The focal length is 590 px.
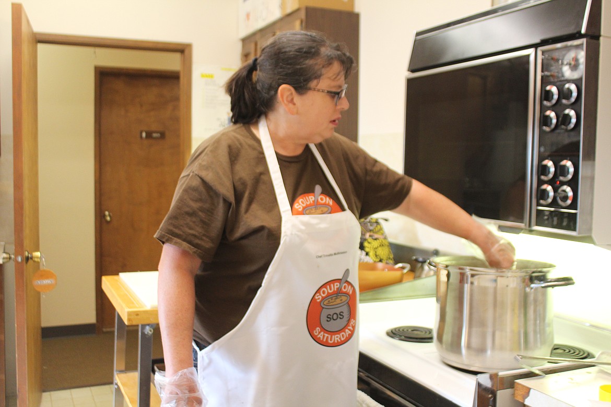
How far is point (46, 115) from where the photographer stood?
4.36 meters

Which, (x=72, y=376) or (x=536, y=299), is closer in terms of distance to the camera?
(x=536, y=299)

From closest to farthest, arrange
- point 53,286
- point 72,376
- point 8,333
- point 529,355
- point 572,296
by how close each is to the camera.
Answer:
point 529,355, point 572,296, point 53,286, point 8,333, point 72,376

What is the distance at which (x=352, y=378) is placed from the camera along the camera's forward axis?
4.52ft

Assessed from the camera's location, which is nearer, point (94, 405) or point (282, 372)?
point (282, 372)

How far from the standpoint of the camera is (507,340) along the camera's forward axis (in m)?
1.21

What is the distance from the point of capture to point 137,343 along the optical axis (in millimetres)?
4391

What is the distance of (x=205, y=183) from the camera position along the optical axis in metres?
1.21

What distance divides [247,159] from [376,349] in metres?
0.56

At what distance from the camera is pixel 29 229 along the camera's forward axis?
103 inches

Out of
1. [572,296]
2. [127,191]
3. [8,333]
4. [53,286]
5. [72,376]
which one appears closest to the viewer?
[572,296]

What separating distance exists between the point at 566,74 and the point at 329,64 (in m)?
0.50

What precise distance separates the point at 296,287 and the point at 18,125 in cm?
170

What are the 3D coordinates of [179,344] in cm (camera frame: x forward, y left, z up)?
(121, 26, -29)

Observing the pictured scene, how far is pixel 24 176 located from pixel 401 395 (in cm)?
190

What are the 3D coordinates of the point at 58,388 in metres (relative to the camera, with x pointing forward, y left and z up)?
(3.55, 1.50, -1.12)

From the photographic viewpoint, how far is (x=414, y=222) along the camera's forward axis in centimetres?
259

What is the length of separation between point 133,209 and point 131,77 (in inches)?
41.4

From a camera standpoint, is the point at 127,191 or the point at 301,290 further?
the point at 127,191

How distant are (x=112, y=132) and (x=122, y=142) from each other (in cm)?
11

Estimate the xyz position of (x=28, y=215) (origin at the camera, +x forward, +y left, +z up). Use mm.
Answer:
(2574, 1214, -54)

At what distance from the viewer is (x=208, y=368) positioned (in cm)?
131

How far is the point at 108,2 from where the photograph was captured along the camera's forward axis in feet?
11.4
